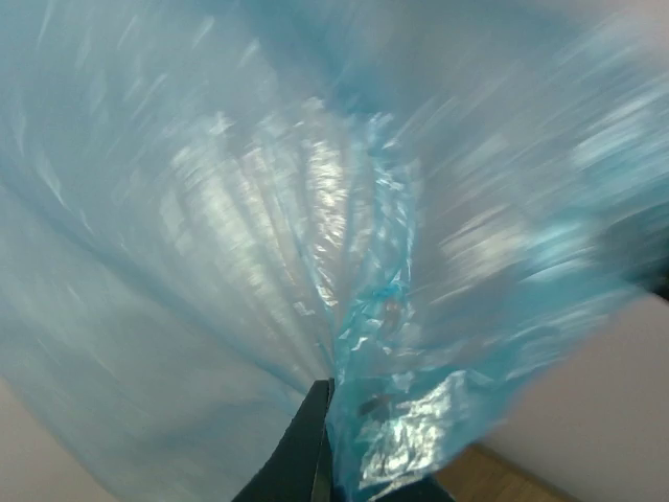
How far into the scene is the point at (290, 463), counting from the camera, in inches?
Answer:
2.3 in
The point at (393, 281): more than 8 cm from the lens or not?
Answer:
Yes
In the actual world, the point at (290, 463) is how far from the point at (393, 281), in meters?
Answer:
0.096 m
